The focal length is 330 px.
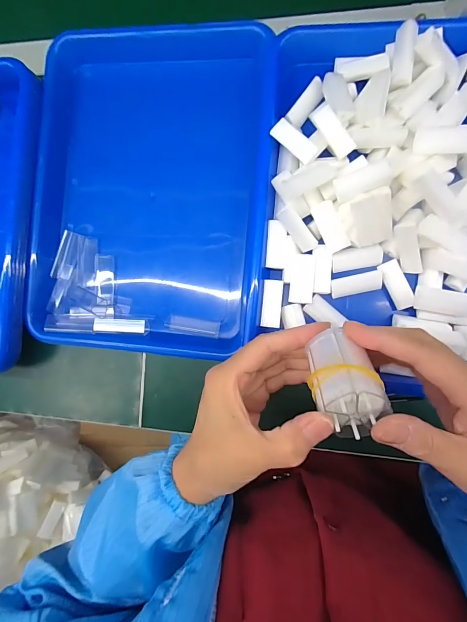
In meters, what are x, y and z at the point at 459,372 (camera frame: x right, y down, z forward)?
(0.131, 0.036, 0.191)

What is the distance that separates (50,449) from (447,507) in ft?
1.670

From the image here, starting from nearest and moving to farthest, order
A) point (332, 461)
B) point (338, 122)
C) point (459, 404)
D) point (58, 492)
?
point (459, 404), point (338, 122), point (332, 461), point (58, 492)

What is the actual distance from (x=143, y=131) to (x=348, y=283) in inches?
11.12

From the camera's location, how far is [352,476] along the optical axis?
333 millimetres

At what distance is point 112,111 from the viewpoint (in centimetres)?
36.3

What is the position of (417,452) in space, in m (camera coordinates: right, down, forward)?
(0.103, 0.080, 0.186)

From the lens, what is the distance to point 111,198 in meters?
0.368

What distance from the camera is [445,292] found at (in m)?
0.285

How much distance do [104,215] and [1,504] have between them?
15.48 inches

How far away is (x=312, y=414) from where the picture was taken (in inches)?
7.48

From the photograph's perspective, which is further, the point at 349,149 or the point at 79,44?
the point at 79,44

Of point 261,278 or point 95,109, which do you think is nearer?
point 261,278

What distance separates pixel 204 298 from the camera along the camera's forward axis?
1.106 ft

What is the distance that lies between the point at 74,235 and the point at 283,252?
0.229 m

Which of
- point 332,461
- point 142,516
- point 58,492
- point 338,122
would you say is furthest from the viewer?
point 58,492

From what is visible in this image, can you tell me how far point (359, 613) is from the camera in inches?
7.49

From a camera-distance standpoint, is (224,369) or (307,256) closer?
(224,369)

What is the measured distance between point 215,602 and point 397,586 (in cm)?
11.0

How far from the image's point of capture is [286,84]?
308 mm

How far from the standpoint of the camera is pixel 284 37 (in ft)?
0.978

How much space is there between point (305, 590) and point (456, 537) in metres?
0.127

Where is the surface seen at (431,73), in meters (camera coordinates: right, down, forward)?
(0.172, -0.206, 0.281)
